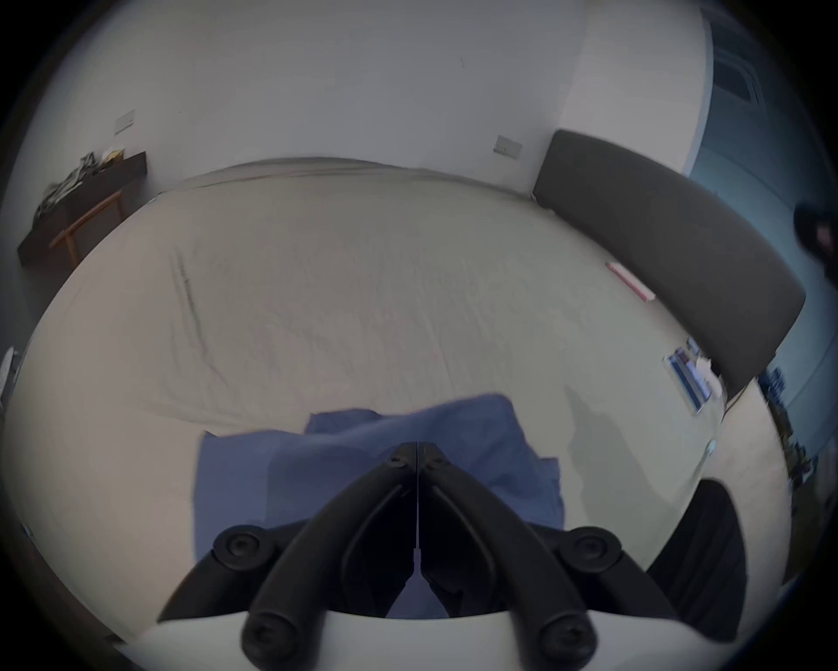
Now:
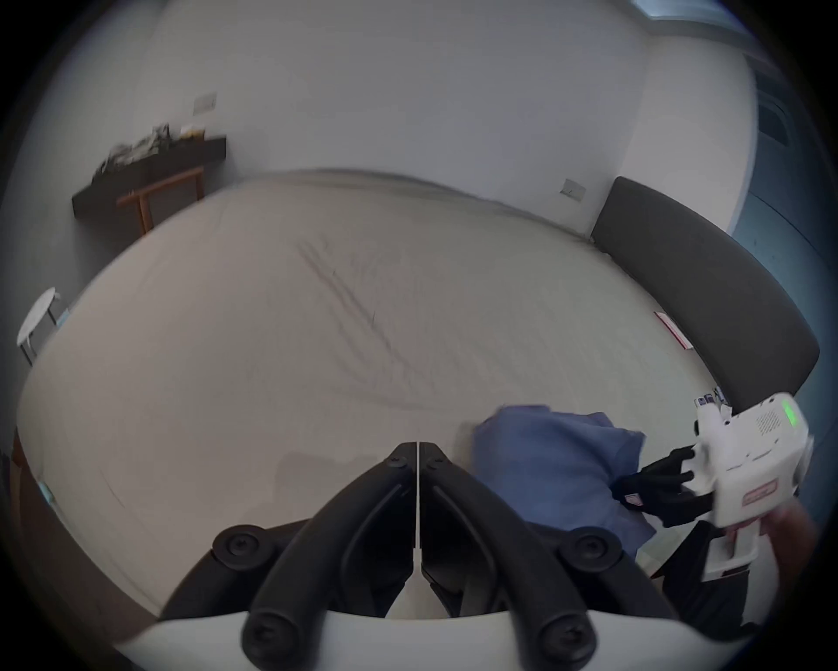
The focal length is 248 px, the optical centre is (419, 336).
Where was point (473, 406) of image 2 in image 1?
[277, 419]
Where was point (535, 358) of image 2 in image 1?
[394, 342]
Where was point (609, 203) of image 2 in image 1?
[549, 158]
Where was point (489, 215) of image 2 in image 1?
[405, 182]
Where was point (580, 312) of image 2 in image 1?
[492, 272]
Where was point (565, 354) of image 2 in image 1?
[450, 330]
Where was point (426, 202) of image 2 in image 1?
[330, 179]
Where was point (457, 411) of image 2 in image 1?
[255, 426]
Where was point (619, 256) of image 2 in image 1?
[564, 211]
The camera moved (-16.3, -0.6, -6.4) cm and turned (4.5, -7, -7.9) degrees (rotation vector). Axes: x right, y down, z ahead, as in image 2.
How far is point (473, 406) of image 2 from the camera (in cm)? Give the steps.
In image 1: (277, 419)
Lens distortion: too large to triangulate
Depth by eye ≈ 25.1 cm
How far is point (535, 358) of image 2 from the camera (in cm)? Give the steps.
In image 1: (394, 342)
Lens distortion: too large to triangulate
Depth by eye ≈ 32.9 cm
